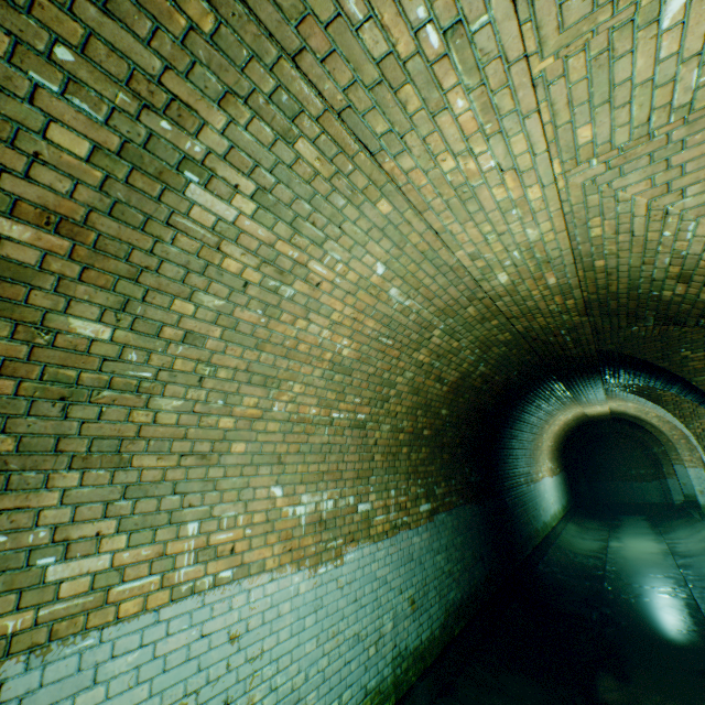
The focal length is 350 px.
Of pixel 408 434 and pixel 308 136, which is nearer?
pixel 308 136

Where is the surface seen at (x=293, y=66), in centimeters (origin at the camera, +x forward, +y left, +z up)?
(161, 27, 131)

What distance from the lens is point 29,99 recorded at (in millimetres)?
1377

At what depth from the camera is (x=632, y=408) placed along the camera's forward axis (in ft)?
45.9

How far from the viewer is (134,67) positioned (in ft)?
4.74

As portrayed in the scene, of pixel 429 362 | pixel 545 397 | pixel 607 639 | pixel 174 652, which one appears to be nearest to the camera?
pixel 174 652

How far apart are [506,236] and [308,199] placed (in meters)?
1.58

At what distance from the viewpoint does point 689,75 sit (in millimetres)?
1796

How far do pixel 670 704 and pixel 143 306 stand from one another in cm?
749

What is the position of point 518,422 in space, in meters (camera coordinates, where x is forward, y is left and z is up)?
(9.77, -4.59, -1.94)

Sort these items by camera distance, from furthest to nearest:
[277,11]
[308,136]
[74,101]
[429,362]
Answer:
1. [429,362]
2. [308,136]
3. [74,101]
4. [277,11]

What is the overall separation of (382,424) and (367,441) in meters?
0.34

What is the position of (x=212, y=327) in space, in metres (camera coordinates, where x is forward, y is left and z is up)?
(2.41, 0.96, 0.17)

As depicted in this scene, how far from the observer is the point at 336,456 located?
3.79m

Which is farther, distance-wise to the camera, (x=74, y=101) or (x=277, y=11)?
(x=74, y=101)

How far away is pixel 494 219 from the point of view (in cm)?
257

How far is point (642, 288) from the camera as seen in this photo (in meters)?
3.72

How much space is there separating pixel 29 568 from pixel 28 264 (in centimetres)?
151

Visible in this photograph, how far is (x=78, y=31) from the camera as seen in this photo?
1311mm

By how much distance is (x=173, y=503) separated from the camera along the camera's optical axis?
2387mm

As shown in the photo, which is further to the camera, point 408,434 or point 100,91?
point 408,434

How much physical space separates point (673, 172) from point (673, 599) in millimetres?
9663

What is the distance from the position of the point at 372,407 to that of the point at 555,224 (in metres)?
2.58
